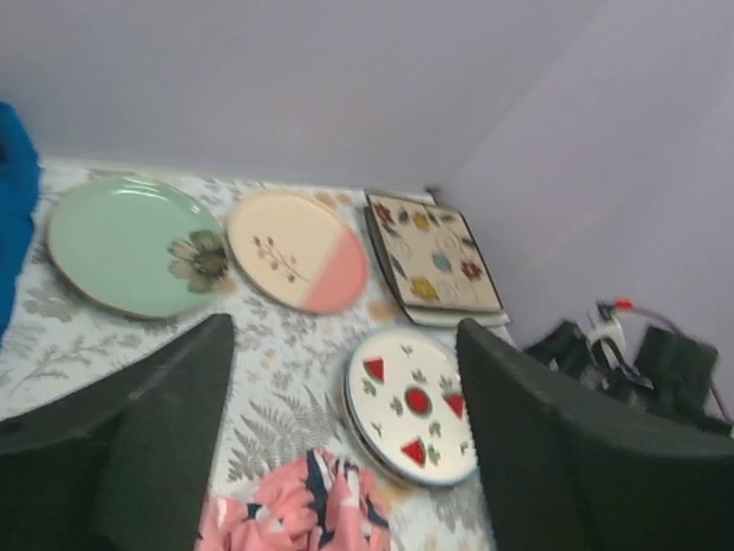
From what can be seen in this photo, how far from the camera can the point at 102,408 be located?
0.268ft

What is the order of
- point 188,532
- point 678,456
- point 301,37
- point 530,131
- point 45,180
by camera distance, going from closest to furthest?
point 678,456 → point 188,532 → point 45,180 → point 301,37 → point 530,131

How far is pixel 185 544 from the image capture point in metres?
0.11

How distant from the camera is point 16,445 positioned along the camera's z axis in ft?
0.20

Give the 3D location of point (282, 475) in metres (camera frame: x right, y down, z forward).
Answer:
(-0.082, 0.192, 0.527)

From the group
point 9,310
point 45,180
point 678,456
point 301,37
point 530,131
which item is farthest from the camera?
point 530,131

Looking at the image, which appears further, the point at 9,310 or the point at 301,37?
the point at 301,37

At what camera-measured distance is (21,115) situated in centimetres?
59.0

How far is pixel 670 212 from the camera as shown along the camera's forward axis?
2.470 feet

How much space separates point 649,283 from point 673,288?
0.101ft

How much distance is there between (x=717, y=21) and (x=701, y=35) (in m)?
0.02

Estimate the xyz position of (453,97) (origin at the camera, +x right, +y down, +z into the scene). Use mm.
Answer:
(136, -281, 865)

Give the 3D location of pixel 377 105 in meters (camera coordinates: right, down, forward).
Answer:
(0.015, -0.251, 0.809)

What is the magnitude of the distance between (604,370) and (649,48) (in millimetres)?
467

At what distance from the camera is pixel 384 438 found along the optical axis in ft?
2.09

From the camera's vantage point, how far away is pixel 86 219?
59.1cm

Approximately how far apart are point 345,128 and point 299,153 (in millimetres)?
79

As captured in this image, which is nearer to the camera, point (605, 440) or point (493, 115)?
point (605, 440)

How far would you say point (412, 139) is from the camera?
909 millimetres

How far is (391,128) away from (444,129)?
0.362 feet

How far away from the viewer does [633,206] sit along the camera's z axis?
79.1cm

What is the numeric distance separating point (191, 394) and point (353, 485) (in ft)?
1.41

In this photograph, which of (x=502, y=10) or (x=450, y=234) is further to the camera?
(x=450, y=234)
